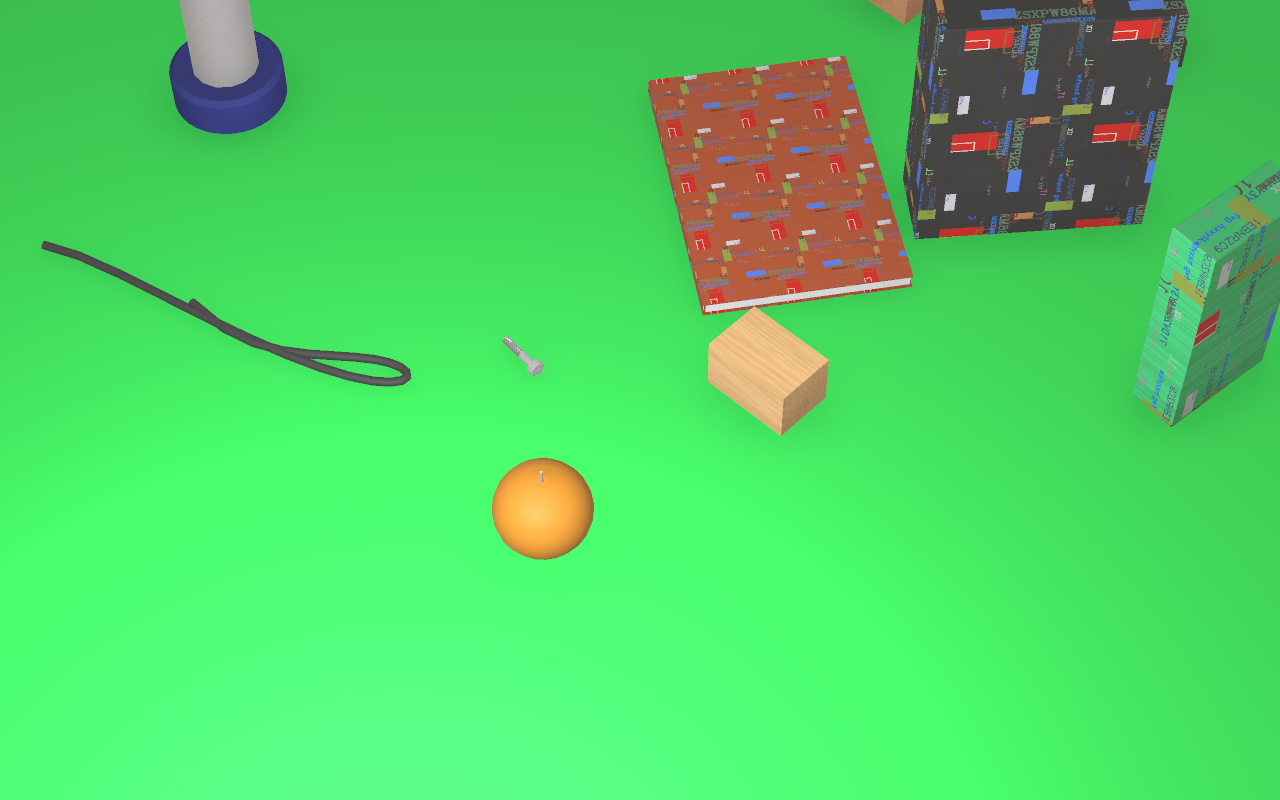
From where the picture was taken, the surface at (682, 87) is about 1.95m away.
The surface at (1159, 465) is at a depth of 1.75m.
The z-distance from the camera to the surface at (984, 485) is 1.74m.
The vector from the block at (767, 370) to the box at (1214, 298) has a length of 0.30m.
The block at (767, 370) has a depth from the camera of 1.75m.
